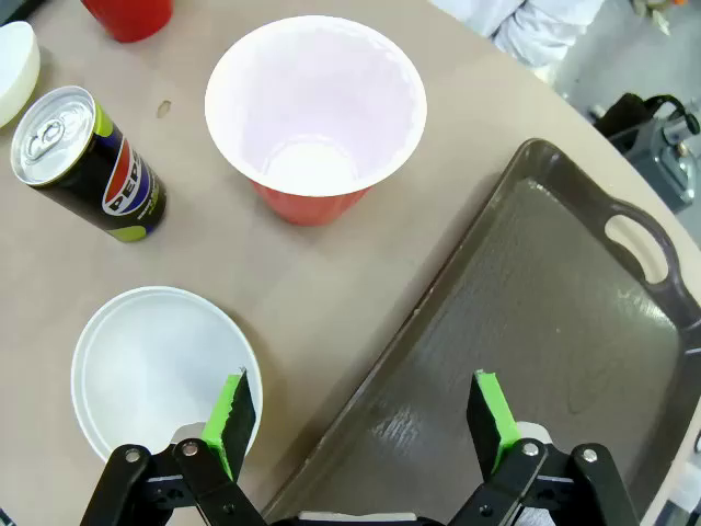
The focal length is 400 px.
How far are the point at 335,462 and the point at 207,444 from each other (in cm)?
15.7

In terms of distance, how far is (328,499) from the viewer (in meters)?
0.225

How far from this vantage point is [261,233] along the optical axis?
25.2cm

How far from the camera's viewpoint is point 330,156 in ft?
0.852

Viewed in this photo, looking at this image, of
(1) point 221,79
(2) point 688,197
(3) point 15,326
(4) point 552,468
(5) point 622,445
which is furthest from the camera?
(2) point 688,197

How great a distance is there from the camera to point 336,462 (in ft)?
0.755

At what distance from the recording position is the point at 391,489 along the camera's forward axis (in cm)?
23.1

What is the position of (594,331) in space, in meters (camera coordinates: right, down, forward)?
(0.189, 0.047, 0.267)

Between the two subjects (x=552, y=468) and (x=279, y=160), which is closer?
(x=552, y=468)

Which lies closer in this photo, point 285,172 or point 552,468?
point 552,468

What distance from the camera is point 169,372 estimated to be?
9.05 inches

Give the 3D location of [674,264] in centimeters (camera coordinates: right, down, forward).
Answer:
(27.5, -0.6, 25.8)

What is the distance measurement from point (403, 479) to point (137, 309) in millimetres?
196

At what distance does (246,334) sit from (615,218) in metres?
0.306

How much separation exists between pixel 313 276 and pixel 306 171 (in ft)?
0.230

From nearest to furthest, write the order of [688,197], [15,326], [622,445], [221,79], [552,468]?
[552,468]
[221,79]
[15,326]
[622,445]
[688,197]

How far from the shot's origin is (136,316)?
0.681ft

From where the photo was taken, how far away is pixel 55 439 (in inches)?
8.21

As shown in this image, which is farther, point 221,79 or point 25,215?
point 25,215

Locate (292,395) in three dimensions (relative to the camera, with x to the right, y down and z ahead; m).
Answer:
(-0.036, 0.077, 0.237)

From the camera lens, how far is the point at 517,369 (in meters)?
0.254

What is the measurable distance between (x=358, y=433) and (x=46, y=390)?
0.733ft

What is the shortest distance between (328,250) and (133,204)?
12.4cm
